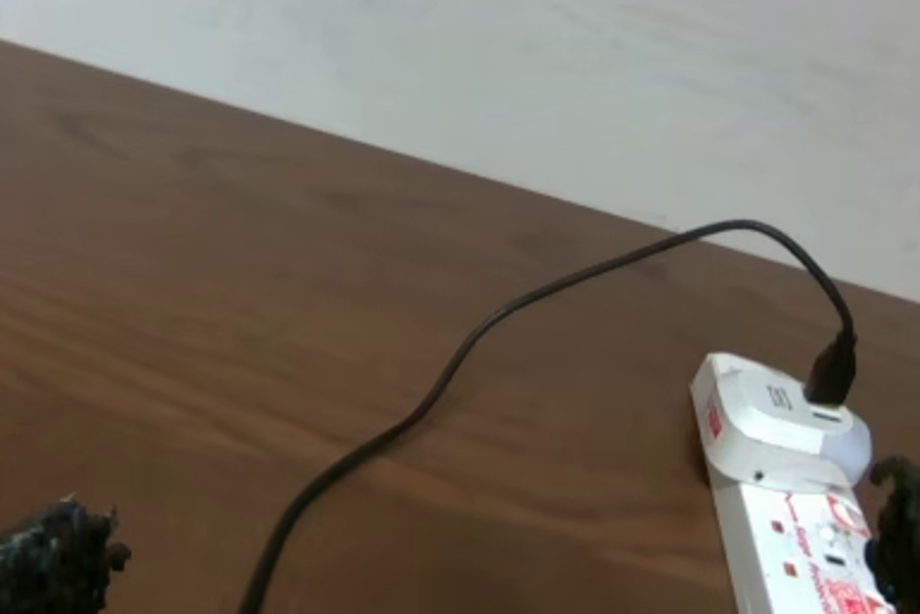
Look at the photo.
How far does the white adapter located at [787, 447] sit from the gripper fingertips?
27.3 centimetres, roughly.

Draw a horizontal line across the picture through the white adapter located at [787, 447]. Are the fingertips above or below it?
The fingertips appear below the white adapter located at [787, 447] in the picture.

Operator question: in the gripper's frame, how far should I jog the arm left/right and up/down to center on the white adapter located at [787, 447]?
It's 13.4 centimetres right and 13.1 centimetres down.

